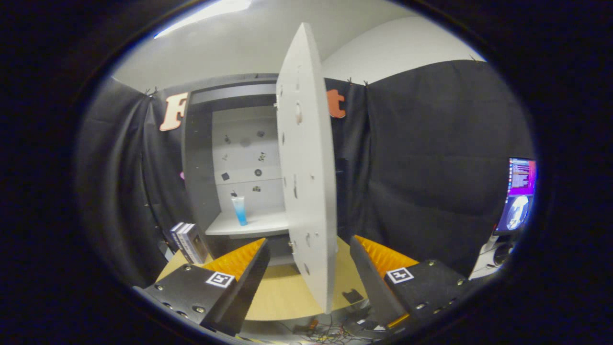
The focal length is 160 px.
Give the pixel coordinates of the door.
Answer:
[306, 167]

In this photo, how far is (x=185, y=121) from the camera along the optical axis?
1.231 feet

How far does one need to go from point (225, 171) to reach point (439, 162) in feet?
3.86

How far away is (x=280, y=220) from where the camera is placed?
2.001 ft

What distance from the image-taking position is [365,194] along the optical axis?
3.861 feet

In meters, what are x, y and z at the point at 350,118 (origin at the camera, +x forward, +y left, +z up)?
(1.056, -0.293, 0.508)

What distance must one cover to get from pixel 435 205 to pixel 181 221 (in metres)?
1.62

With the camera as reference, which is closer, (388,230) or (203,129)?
(203,129)

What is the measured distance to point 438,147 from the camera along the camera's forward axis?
0.66 m

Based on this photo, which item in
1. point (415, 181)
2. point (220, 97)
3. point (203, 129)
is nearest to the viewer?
point (220, 97)

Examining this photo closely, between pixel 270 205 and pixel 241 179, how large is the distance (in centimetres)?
21.8

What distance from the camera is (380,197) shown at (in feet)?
3.51

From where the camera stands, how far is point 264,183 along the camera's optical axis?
0.80m

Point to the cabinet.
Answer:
(199, 158)

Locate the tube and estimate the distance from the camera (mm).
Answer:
(240,209), 512 mm

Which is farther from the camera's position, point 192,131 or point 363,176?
point 363,176

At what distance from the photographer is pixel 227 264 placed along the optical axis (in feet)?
0.29

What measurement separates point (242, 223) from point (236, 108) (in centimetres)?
65.2

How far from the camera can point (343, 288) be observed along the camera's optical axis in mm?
505

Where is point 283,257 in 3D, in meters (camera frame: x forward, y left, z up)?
(0.610, 0.121, -0.399)
